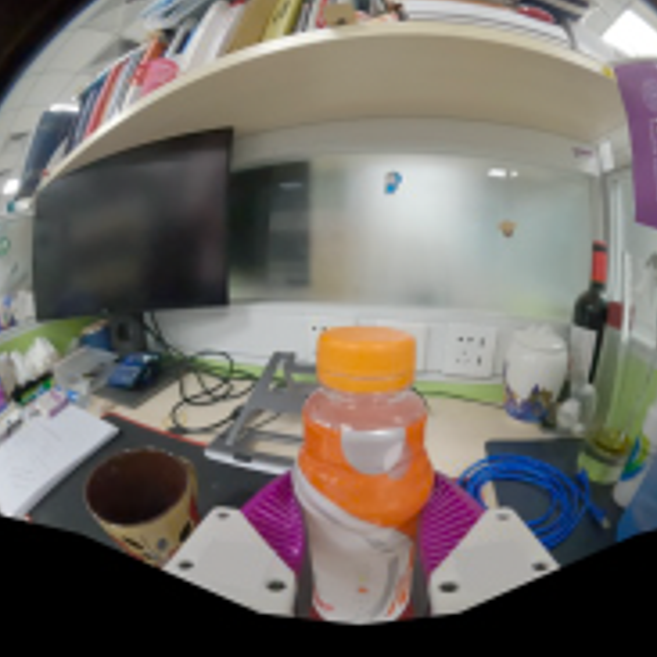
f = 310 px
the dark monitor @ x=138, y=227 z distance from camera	466 mm
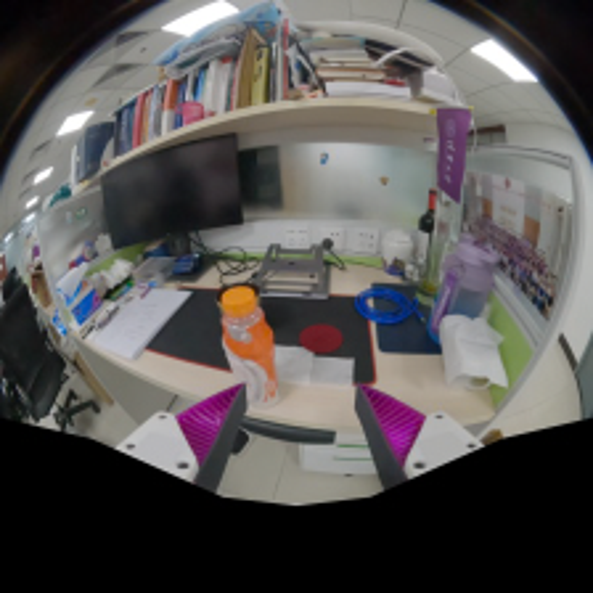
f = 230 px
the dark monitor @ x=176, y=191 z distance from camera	623 mm
